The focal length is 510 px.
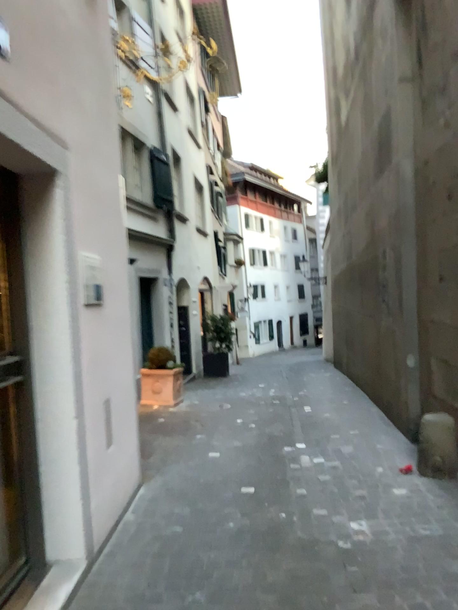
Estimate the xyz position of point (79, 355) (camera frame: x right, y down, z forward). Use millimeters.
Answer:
(-802, 305, 2734)

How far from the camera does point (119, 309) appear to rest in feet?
12.3

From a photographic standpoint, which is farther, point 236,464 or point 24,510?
point 236,464

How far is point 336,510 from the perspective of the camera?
134 inches

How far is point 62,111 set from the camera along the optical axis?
270 centimetres

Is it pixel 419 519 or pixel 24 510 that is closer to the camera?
pixel 24 510

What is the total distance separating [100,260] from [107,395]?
90 centimetres

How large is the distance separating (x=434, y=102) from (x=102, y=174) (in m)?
2.85

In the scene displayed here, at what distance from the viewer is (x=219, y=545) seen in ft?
9.60

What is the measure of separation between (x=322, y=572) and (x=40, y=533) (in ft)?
4.81

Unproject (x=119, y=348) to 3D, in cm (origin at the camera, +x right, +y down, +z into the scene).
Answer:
(-79, 36, 369)

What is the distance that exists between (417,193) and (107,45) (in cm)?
302

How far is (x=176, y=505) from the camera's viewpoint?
356 centimetres

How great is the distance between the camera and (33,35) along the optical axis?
93.0 inches

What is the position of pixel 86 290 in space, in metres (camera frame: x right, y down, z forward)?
(-0.81, -0.04, 2.90)

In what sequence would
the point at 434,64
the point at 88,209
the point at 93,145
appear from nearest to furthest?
the point at 88,209 < the point at 93,145 < the point at 434,64

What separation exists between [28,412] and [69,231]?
0.97 meters

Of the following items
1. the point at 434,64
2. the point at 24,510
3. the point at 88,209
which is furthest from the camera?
the point at 434,64

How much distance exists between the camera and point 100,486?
3000 mm

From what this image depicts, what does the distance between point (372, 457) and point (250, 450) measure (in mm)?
1129

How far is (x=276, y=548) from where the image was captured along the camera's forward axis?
114 inches

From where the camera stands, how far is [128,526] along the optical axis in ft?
10.6
